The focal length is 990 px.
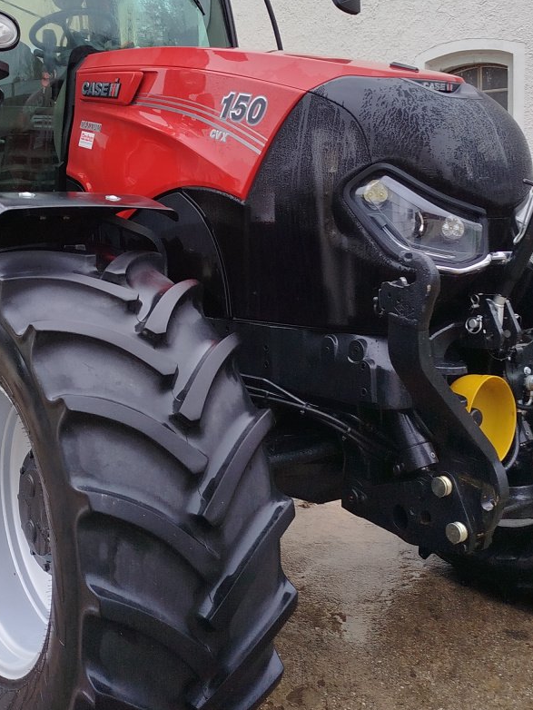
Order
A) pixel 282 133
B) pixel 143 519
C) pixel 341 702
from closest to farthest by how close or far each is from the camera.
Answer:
pixel 143 519 → pixel 282 133 → pixel 341 702

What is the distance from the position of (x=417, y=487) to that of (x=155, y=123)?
99 cm

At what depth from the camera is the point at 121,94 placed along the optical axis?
2.36 m

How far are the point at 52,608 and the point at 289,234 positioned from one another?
86 cm

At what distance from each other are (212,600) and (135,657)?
0.51 ft

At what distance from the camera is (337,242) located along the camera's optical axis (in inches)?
79.1

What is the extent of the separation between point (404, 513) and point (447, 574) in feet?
3.88

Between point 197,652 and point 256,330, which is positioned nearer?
point 197,652

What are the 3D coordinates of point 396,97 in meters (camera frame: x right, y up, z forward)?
(0.28, 0.54, 2.07)

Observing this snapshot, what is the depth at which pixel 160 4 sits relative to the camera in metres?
2.78

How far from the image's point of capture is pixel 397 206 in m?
2.03

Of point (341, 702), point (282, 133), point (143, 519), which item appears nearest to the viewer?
point (143, 519)

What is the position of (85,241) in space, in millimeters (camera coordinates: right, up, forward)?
(-414, 261, 2233)

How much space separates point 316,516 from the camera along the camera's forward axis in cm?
383

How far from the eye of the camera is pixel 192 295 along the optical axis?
1931 millimetres

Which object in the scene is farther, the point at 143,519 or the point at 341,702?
the point at 341,702

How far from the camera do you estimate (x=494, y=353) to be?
2.23 metres

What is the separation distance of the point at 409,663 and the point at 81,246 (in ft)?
4.47

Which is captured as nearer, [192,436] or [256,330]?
[192,436]

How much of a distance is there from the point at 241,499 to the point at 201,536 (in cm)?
10

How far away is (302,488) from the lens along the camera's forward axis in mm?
2313

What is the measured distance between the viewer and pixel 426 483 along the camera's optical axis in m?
2.04

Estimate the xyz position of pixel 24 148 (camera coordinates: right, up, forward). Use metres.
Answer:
(-0.66, 0.56, 2.63)
